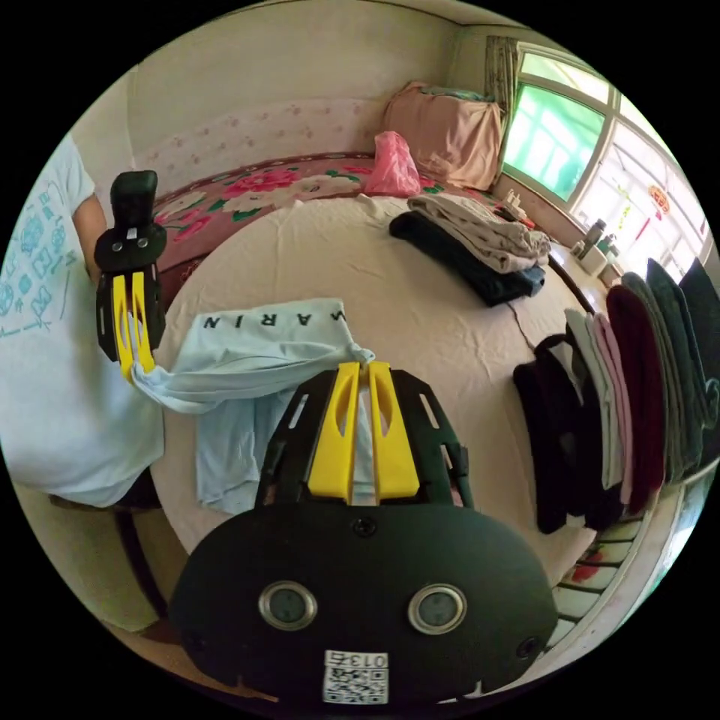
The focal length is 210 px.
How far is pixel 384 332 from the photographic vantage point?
389 millimetres

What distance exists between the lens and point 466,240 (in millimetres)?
425

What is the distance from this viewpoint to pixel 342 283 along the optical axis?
0.44 metres

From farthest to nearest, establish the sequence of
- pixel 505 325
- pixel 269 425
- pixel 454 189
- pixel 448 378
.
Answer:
pixel 454 189 → pixel 505 325 → pixel 448 378 → pixel 269 425

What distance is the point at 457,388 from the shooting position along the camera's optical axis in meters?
0.35

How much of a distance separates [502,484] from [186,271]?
3.497 ft

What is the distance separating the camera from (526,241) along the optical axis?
0.34 metres

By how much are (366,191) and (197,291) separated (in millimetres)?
923

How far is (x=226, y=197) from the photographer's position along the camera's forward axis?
3.081 ft

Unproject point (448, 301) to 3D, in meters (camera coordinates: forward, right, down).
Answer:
(0.443, 0.208, -0.146)

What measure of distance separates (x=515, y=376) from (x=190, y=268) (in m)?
1.03

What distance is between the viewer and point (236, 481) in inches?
9.84

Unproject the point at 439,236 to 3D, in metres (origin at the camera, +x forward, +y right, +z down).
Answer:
(0.464, 0.213, -0.332)

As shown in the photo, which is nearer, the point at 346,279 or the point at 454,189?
the point at 346,279

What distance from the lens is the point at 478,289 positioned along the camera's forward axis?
0.44 meters

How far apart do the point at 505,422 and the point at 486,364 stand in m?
0.12

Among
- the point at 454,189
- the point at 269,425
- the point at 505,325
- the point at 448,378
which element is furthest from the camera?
the point at 454,189

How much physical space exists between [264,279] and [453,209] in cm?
50.4

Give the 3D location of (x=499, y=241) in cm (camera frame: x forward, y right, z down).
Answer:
(35.3, 31.2, -27.1)

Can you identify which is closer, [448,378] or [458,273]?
[448,378]

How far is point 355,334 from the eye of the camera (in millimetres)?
381

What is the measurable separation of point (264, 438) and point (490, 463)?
1.205ft

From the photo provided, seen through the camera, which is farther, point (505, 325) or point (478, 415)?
point (505, 325)
